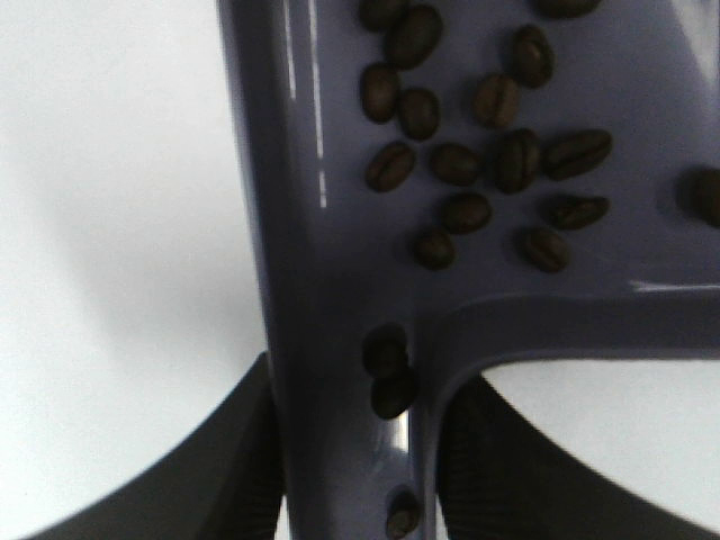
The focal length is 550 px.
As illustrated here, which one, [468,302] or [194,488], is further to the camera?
[468,302]

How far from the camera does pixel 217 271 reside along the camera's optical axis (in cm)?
13.4

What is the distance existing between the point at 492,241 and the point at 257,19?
0.214 ft

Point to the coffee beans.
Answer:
[474,158]

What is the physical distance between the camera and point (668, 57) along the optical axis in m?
0.103

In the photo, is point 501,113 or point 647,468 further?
point 647,468

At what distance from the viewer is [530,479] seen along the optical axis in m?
0.072

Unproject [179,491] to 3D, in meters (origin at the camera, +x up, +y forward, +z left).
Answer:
(-0.030, 0.069, 0.022)

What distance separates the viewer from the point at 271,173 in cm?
11.8

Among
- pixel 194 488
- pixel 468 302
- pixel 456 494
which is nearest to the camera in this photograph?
pixel 194 488

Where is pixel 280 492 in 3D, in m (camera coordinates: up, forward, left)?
(-0.048, 0.109, 0.015)

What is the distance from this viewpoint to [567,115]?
108 mm

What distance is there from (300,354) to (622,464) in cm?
8.2

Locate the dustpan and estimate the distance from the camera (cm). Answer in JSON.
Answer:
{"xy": [326, 260], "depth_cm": 12.3}

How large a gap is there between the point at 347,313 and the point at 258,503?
48mm

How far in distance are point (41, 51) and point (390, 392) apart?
0.346 feet

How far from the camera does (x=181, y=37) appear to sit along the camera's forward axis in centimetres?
11.5

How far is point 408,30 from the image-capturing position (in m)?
0.100

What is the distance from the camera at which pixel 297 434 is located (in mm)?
131
